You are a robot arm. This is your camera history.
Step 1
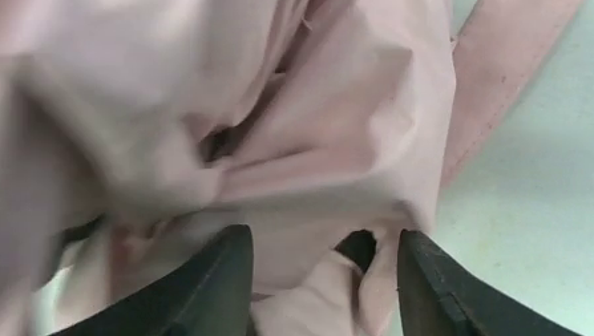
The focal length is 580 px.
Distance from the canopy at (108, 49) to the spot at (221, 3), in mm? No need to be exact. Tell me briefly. Around 26 mm, point to point.
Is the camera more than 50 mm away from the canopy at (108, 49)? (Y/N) Y
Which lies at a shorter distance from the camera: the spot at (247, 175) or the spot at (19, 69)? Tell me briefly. Should be the spot at (19, 69).
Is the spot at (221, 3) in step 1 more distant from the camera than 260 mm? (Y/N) N
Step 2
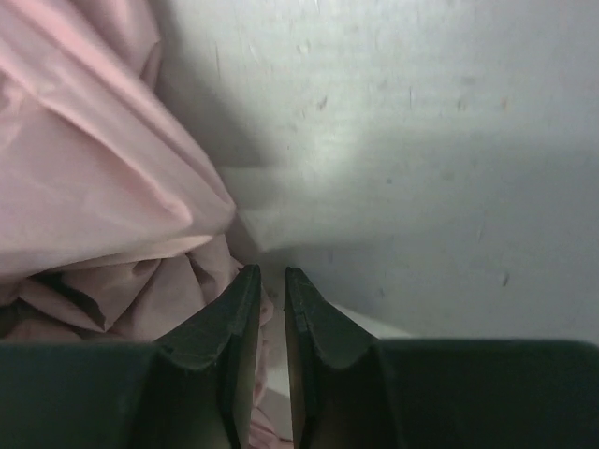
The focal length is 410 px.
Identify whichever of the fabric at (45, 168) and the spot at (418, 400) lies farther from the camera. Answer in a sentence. That's the fabric at (45, 168).
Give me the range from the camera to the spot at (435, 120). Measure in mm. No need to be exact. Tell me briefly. Roughly 105 mm from the viewpoint.
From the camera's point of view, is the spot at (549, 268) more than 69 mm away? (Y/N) Y
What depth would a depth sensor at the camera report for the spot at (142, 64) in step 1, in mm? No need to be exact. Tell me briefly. Looks like 109 mm.
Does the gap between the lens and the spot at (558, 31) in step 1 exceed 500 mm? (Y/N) N
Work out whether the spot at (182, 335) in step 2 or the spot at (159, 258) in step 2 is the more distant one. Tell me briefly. The spot at (159, 258) in step 2, by depth.
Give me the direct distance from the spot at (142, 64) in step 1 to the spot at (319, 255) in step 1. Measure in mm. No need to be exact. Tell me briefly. Roughly 77 mm.
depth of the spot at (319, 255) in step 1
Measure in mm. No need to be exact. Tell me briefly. 162 mm or so.
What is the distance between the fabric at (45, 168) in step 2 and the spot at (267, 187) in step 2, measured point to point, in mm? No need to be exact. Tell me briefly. 66 mm or so.
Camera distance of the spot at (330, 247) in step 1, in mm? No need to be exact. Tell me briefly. Roughly 161 mm from the viewpoint.
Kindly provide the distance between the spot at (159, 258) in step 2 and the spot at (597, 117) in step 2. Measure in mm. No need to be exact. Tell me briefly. About 119 mm apart.
